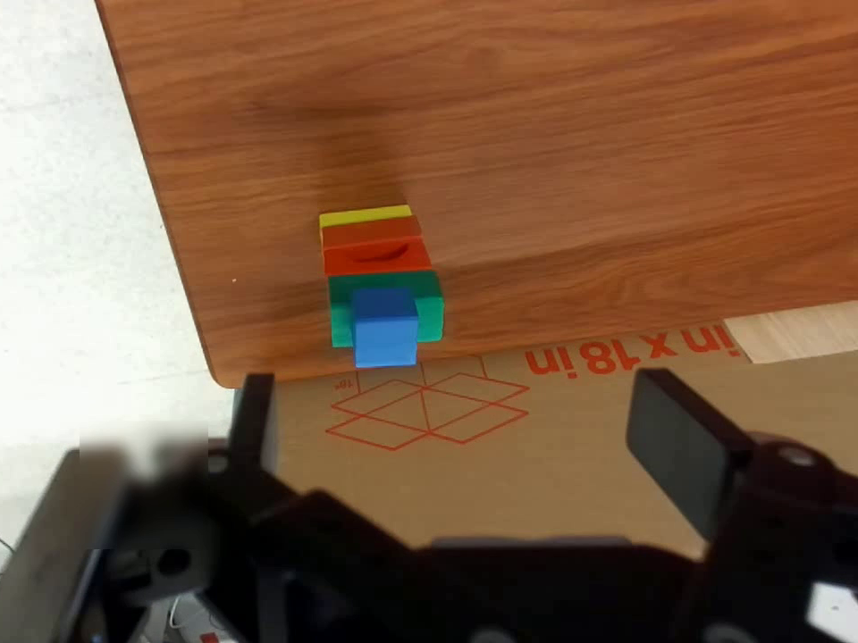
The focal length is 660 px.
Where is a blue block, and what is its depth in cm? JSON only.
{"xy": [383, 306], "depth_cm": 32.4}
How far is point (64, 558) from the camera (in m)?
0.09
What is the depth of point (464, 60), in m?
0.39
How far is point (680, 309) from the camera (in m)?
0.50
